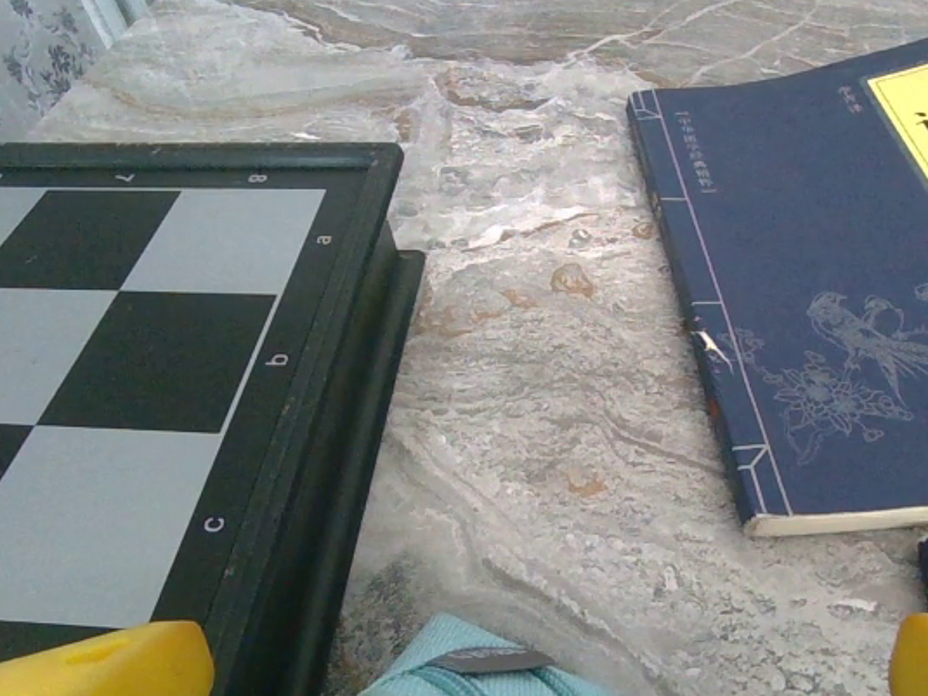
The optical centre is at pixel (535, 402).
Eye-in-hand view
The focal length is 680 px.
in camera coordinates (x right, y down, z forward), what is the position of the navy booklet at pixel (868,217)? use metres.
[0.104, -0.058, 0.212]
